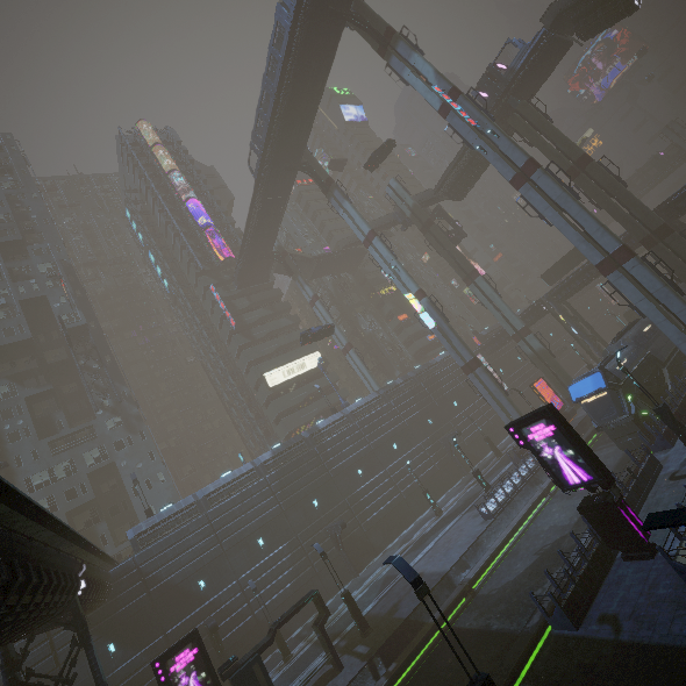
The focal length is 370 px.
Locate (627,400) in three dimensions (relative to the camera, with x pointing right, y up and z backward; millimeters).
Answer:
(17415, -3517, -23415)

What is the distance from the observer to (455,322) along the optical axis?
76720mm

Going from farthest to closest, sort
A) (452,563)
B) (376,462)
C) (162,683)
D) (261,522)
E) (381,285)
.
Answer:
(381,285) > (376,462) > (261,522) > (452,563) > (162,683)

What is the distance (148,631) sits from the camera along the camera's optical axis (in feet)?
89.9

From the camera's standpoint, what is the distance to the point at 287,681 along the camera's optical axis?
22900 mm

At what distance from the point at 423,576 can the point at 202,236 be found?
6007cm

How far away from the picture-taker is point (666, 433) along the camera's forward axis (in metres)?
20.6

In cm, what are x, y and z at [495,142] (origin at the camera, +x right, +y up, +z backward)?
(1190, 1568, -2922)

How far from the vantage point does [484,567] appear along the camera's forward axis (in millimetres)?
22414

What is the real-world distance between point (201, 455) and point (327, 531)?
43.0m

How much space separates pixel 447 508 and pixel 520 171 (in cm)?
3047

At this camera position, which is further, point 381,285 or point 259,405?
point 381,285

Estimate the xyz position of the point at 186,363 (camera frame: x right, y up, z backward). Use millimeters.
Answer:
(-33455, -4303, -78487)

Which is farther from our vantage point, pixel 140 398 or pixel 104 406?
pixel 140 398

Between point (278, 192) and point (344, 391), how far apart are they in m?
30.5

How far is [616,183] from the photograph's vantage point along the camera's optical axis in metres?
33.0

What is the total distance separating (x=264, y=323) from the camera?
61292 millimetres

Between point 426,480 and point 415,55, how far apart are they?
137 ft

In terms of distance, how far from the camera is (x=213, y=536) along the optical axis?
31.9 metres

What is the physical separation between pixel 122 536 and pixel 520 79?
2631 inches

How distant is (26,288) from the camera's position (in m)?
47.7

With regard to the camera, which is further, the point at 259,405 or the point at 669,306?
the point at 259,405

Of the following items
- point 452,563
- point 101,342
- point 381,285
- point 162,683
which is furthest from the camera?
point 381,285
